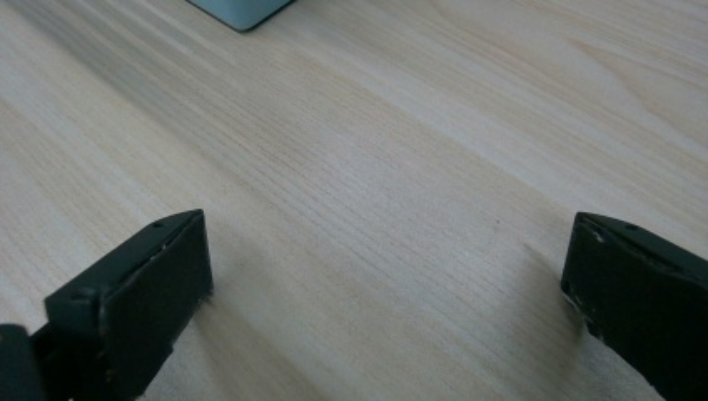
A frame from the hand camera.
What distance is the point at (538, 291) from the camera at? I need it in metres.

0.098 metres, roughly.

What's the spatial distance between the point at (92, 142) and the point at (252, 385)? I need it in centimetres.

That's roughly 9.5 centimetres.

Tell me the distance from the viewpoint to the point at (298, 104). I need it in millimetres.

The depth is 127 millimetres.

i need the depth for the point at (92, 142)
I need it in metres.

I'd say 0.119 metres.

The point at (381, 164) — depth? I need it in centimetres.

It's roughly 11.6 centimetres from the lens.

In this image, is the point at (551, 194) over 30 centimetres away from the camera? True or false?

false

